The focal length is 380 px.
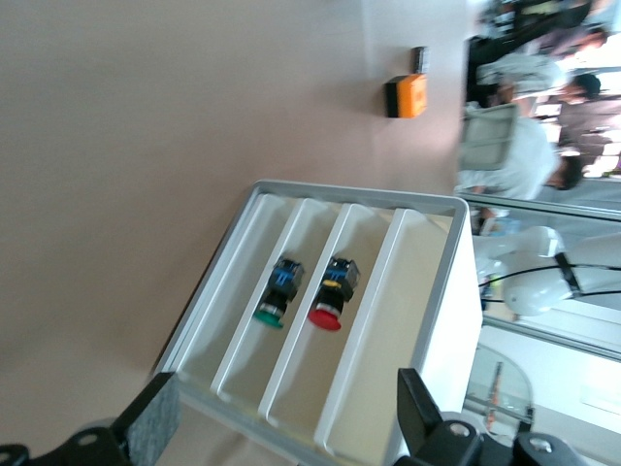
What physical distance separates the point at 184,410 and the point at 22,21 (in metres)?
0.447

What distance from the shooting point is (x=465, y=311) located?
0.455m

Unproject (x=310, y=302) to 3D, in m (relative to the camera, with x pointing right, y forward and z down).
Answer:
(-0.004, 0.402, 0.069)

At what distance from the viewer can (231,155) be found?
0.484m

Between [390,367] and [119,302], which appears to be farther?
[119,302]

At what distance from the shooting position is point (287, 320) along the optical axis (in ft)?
1.408

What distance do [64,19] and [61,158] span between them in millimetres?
112

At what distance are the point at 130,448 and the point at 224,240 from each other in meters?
0.389

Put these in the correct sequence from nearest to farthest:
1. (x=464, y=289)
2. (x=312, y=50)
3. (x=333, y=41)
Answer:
(x=464, y=289), (x=312, y=50), (x=333, y=41)

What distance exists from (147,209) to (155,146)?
6.7cm

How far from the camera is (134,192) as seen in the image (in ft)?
1.254

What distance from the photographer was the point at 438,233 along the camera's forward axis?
0.417 meters

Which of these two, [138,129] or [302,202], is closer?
[138,129]

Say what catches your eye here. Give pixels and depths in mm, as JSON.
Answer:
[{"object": "green-capped button", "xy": [277, 294], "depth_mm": 434}, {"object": "red-capped button", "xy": [333, 290], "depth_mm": 413}]

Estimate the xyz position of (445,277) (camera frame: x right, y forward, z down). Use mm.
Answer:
(123, 349, 37)

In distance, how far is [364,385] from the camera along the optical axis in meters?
0.344

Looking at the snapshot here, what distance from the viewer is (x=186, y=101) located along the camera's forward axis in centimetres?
41.4

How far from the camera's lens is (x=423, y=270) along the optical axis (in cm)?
39.0
